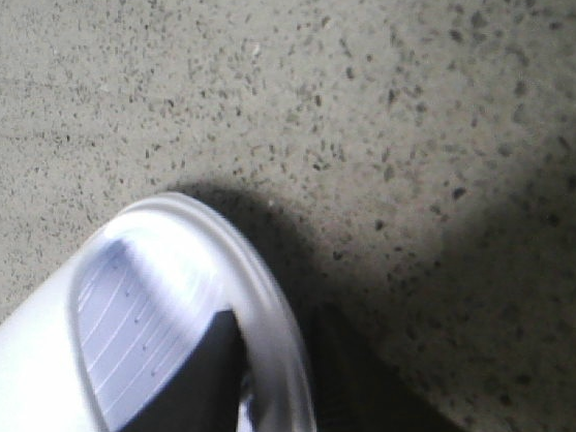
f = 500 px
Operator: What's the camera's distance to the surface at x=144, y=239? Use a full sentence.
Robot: The distance from the camera to the surface at x=144, y=239 is 14.5 cm.
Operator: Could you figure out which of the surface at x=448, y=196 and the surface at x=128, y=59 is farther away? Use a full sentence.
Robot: Of the surface at x=448, y=196 and the surface at x=128, y=59, the more remote from the camera is the surface at x=128, y=59.
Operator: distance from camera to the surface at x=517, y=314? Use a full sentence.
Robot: The distance between the lens and the surface at x=517, y=314 is 10.0 cm.
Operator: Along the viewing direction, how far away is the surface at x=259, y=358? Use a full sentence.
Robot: The distance from the camera to the surface at x=259, y=358 is 11.8 cm.
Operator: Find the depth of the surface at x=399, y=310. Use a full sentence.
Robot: The surface at x=399, y=310 appears at a camera distance of 11.6 cm.
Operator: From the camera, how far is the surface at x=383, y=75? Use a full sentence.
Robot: Relative to the camera, the surface at x=383, y=75 sits at a depth of 11.5 cm.
